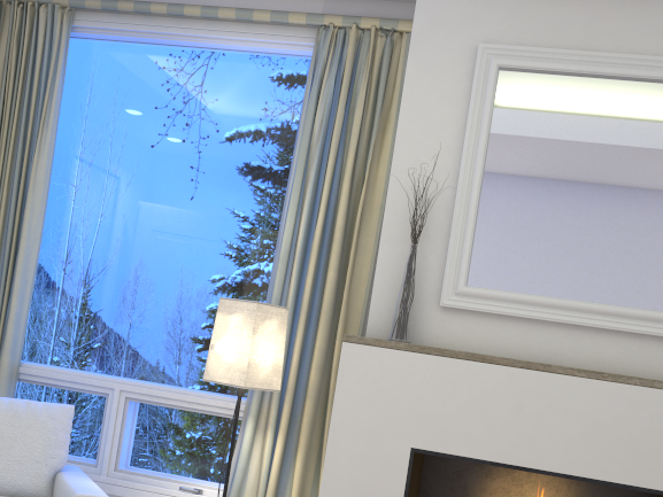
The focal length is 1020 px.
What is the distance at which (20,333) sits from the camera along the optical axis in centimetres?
430

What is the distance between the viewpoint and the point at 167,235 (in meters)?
4.33

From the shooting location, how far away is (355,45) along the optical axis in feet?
13.6

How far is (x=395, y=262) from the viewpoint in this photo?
366 centimetres

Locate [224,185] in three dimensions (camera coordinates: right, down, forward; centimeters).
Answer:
(-45, -27, 432)

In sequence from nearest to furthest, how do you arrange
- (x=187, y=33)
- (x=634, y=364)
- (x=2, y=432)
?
(x=634, y=364) → (x=2, y=432) → (x=187, y=33)

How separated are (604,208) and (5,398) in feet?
7.54

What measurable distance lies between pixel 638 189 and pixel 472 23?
83cm

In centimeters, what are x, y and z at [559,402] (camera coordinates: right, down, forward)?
(76, 51, 339)

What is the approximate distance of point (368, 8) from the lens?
13.8 feet

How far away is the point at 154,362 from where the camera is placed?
4.27m

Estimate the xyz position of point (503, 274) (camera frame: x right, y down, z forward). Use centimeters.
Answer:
(60, 9, 357)

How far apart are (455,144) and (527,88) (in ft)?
1.02

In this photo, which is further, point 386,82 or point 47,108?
point 47,108

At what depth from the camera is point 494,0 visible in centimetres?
372

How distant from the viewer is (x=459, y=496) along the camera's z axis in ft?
12.6

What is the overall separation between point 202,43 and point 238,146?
0.47 metres

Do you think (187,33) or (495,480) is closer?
(495,480)

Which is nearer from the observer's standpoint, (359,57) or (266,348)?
(266,348)

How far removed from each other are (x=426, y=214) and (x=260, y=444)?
3.83 ft

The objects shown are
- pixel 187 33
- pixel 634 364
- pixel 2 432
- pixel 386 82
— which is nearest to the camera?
pixel 634 364

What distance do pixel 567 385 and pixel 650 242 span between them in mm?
565

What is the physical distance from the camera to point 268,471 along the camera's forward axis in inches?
155
